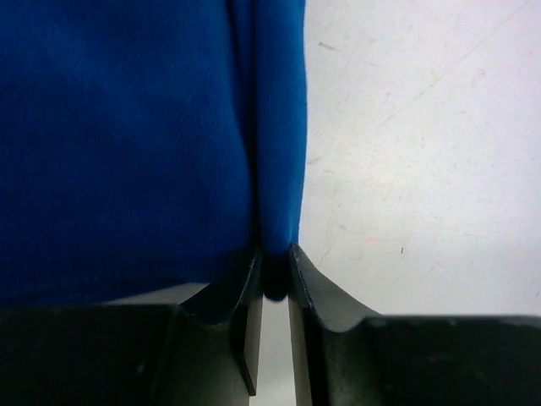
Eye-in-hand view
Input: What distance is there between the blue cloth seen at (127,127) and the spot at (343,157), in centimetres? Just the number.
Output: 11.2
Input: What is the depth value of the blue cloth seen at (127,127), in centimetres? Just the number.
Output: 13.1
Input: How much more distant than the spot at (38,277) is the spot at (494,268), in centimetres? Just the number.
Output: 18.5
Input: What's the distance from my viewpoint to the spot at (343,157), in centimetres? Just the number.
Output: 18.7
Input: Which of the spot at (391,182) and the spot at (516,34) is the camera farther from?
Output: spot at (516,34)
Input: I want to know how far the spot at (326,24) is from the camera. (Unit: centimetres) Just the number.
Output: 16.4
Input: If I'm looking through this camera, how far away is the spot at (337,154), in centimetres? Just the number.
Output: 18.4
